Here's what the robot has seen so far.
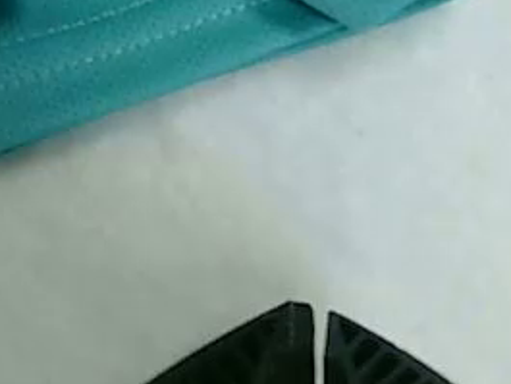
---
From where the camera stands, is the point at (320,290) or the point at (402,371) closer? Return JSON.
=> {"answer": "point at (402,371)"}
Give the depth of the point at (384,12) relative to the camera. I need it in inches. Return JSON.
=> {"answer_in": 6.4}
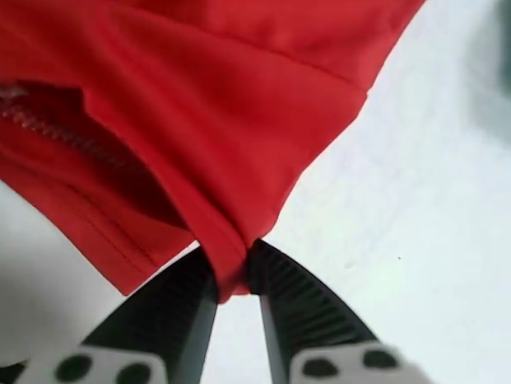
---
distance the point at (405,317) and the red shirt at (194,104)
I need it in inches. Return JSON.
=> {"answer_in": 5.4}
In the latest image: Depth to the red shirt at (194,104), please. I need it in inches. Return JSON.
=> {"answer_in": 5.3}
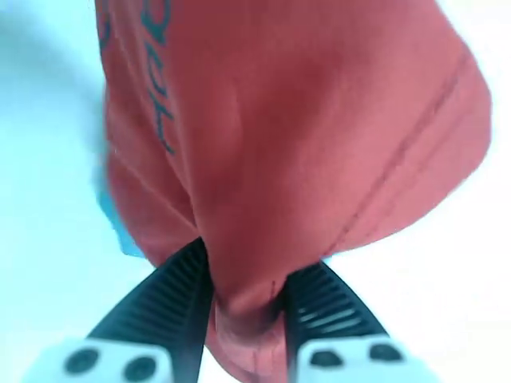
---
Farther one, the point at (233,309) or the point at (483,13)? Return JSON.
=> {"answer": "point at (483,13)"}
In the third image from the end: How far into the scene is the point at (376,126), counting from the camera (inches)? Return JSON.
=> {"answer_in": 6.7}
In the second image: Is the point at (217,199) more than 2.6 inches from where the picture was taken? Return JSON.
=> {"answer": true}
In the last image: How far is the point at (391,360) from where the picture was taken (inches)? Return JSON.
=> {"answer_in": 2.9}
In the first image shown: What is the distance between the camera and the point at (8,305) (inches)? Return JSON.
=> {"answer_in": 6.4}
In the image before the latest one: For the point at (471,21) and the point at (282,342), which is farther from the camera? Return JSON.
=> {"answer": "point at (471,21)"}
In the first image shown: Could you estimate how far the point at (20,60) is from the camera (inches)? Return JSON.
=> {"answer_in": 6.4}
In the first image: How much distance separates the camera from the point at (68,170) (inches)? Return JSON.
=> {"answer_in": 6.6}
